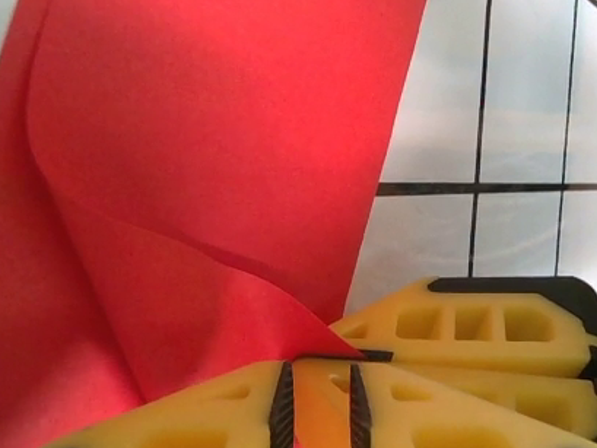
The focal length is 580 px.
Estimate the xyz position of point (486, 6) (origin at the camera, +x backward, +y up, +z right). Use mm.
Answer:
(-202, 79, 69)

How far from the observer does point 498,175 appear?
0.226 meters

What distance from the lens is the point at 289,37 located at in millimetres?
130

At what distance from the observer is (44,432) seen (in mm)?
100

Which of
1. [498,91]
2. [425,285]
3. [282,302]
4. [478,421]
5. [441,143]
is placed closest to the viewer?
[478,421]

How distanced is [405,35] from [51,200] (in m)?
0.112

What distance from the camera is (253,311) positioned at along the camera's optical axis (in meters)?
0.125

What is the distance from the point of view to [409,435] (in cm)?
7.1

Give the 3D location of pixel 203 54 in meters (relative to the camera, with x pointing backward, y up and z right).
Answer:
(-0.113, 0.034, -0.019)

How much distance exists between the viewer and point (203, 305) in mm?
118

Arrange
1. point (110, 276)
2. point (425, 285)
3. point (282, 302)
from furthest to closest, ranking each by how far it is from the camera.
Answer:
point (425, 285) → point (282, 302) → point (110, 276)

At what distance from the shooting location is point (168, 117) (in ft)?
0.358

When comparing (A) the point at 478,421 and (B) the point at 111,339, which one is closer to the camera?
(A) the point at 478,421

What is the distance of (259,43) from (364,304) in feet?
0.263

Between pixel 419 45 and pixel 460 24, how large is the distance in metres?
0.028

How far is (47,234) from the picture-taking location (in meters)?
0.096

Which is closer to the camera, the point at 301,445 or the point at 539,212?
the point at 301,445

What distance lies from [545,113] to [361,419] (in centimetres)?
22.1

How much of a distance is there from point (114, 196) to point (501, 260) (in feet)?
0.582

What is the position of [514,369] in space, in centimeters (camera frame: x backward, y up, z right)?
(-12.1, -3.0, 4.5)

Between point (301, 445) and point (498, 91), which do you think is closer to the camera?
point (301, 445)

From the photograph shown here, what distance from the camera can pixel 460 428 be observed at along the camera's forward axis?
0.239 ft

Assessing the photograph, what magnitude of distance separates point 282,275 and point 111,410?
4.7cm
